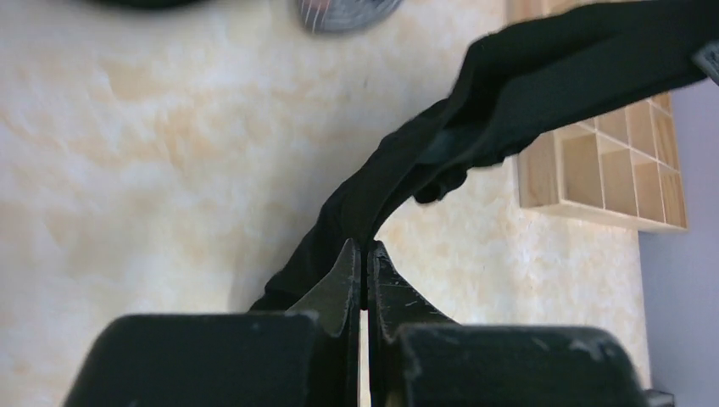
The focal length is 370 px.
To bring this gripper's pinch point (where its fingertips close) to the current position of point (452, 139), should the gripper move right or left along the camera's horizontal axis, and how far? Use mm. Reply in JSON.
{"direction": "right", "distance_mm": 44}

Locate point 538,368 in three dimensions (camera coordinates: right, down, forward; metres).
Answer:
(0.015, 0.014, 0.031)

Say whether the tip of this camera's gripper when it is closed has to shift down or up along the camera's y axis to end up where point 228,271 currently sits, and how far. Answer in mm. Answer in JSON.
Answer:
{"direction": "down", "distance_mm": 28}

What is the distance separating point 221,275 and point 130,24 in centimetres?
17.7

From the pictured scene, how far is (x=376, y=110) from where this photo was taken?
34.7cm

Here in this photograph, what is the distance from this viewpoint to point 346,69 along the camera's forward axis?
0.334 m

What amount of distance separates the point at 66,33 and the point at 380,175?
0.212 metres

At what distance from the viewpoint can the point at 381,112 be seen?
0.350 meters

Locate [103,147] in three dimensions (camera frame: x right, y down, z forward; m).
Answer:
(-0.160, -0.034, 0.221)

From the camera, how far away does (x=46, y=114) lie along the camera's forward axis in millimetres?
208

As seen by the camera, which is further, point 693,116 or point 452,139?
point 693,116

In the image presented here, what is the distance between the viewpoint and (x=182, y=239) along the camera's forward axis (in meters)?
0.239

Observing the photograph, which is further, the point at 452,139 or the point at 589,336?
the point at 452,139

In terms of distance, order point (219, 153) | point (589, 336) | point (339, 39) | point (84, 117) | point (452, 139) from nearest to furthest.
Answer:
point (589, 336)
point (452, 139)
point (84, 117)
point (219, 153)
point (339, 39)

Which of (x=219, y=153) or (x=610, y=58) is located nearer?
(x=610, y=58)

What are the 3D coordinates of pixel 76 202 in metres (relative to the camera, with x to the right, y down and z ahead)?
(-0.168, -0.001, 0.210)

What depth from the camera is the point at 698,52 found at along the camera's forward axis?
229 mm

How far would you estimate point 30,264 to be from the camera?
195 mm

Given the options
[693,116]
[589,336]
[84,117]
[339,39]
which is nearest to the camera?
[589,336]

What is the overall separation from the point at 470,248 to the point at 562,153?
9.97 inches

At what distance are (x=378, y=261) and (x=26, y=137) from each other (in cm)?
21.7

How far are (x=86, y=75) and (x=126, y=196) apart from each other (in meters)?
0.077

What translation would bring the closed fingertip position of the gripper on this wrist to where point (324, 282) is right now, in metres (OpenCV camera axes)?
(-0.011, 0.002, -0.049)

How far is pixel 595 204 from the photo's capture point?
0.487 meters

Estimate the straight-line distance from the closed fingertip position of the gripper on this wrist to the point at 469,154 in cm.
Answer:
7.7

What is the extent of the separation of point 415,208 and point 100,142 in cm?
25.5

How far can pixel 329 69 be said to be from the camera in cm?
32.3
